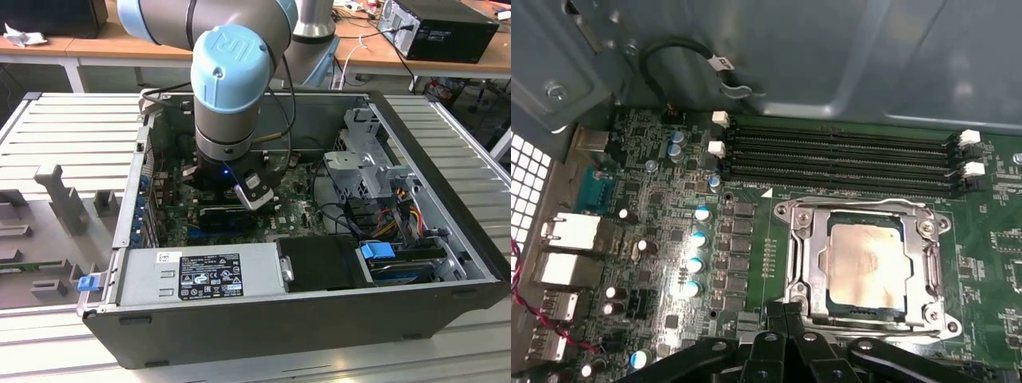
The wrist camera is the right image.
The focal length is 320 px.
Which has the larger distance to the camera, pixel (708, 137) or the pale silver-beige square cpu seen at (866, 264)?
Looks like pixel (708, 137).

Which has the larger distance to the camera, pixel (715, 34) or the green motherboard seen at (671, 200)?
Looks like the green motherboard seen at (671, 200).

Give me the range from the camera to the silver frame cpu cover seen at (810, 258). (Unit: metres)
Estimated at 0.172 m.

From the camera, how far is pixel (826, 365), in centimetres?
About 9.3 cm from the camera.

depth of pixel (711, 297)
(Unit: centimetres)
17.0 cm from the camera.

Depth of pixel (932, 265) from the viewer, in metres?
That's 0.170 m.

